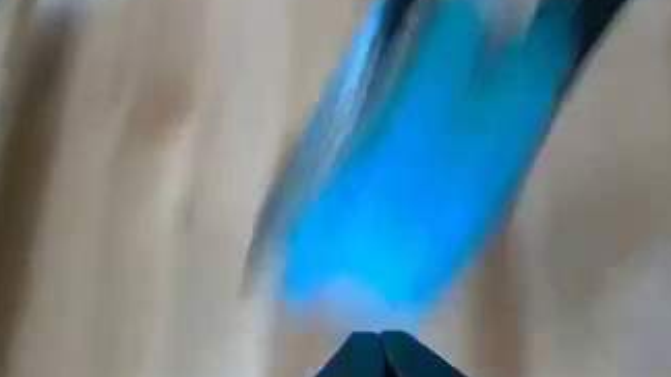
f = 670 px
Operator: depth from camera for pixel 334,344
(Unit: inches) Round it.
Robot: Approximately 9 inches
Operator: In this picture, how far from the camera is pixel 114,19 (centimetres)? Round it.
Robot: Approximately 36 centimetres
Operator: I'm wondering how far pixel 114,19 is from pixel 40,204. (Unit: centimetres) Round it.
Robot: Approximately 11 centimetres
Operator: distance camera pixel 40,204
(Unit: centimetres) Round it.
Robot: Approximately 31 centimetres
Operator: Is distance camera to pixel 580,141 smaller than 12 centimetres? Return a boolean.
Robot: False
